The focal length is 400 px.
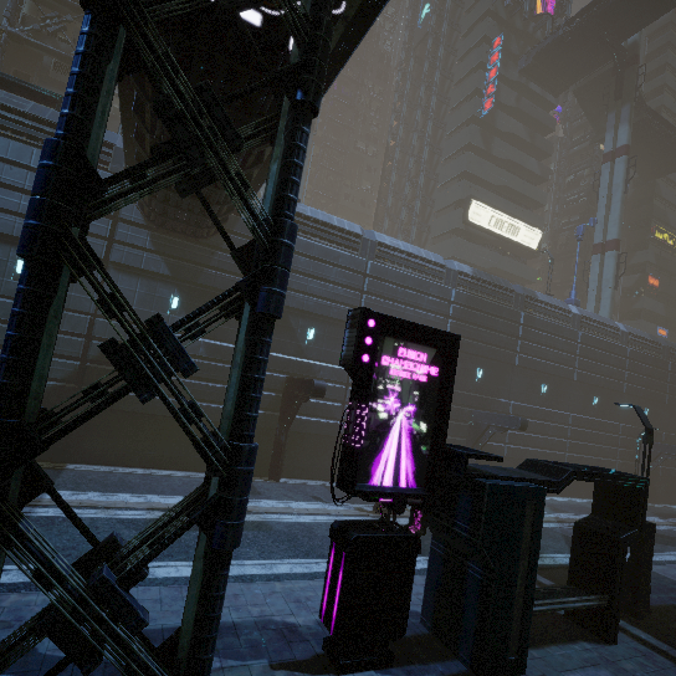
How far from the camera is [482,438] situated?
2343 cm

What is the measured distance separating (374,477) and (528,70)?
166ft

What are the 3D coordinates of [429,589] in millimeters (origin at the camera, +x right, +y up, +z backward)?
(1932, -5354, -8301)

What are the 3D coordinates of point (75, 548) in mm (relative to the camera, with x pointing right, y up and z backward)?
(-6076, -4872, -8780)

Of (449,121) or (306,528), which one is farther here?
(449,121)

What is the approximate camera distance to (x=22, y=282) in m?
4.11

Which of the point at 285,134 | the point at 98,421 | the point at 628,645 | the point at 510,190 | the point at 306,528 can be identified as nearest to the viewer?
the point at 285,134

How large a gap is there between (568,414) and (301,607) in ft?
87.4

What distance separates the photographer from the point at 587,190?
173ft

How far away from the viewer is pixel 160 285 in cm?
1725

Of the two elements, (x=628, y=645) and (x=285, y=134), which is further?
(x=628, y=645)

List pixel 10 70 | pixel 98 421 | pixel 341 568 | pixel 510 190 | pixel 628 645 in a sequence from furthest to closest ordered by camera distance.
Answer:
pixel 510 190 > pixel 10 70 > pixel 98 421 > pixel 628 645 > pixel 341 568

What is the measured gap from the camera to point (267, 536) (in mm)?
11575

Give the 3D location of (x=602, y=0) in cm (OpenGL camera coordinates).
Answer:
(2287, 2923, -3666)

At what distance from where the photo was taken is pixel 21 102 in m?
15.8

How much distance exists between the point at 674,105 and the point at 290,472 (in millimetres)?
69561

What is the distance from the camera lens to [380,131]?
2763 inches

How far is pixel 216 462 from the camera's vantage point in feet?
15.9

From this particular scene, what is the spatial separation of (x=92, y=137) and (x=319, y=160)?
6347cm

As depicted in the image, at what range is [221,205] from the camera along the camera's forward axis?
13678 millimetres

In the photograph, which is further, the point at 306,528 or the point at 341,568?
the point at 306,528

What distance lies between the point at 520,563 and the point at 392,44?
85651mm

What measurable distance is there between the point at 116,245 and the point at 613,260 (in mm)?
39229
